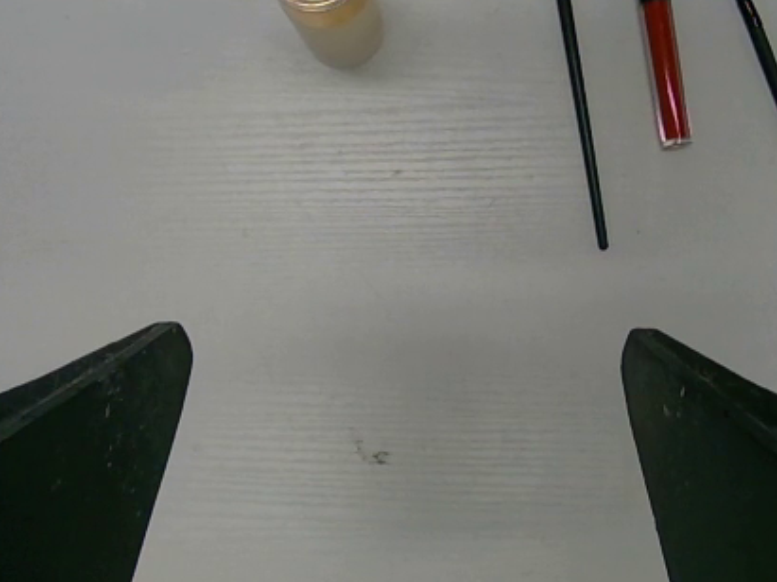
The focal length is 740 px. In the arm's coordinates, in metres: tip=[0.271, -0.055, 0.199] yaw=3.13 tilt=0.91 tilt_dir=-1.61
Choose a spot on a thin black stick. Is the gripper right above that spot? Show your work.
Thin black stick: pixel (749, 12)
Going straight down, the gripper lands at: (408, 303)
Offset right in the picture ≈ 0.154 m
Offset up in the picture ≈ 0.132 m
Picture right, in the arm's axes = (cos(yaw), sin(yaw)) = (cos(3.13), sin(3.13)) = (-1.000, 0.012)
Picture up, in the arm's axes = (-sin(yaw), cos(yaw)) = (-0.012, -1.000)
Move = offset right * picture right + offset up * picture up = 0.154 * (-1.000, 0.012) + 0.132 * (-0.012, -1.000) = (-0.156, -0.130) m
Target = tip + move = (0.271, -0.055) + (-0.156, -0.130) = (0.115, -0.185) m
Length of the move = sqrt((-0.156)^2 + (-0.130)^2) = 0.203 m
Lined up (within 0.02 m)? 0.203 >= 0.02, so no
